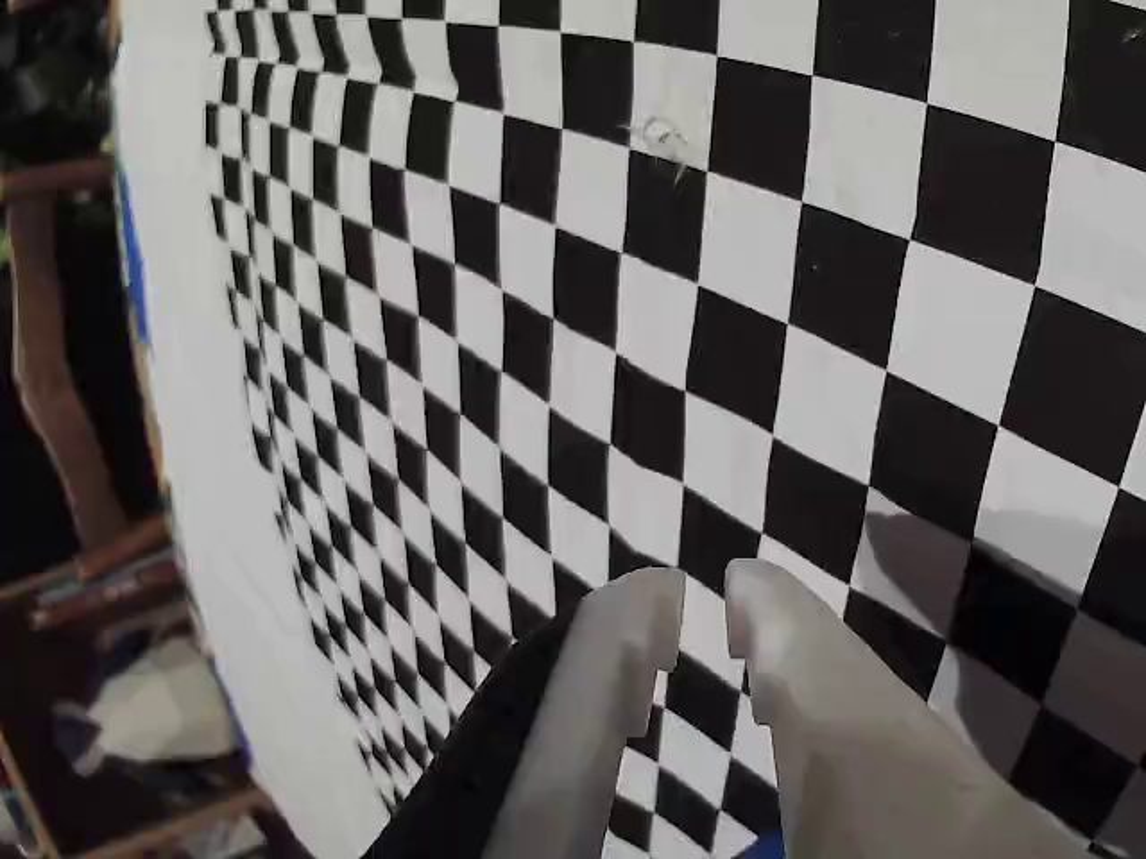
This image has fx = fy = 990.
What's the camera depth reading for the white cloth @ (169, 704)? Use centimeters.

117.3

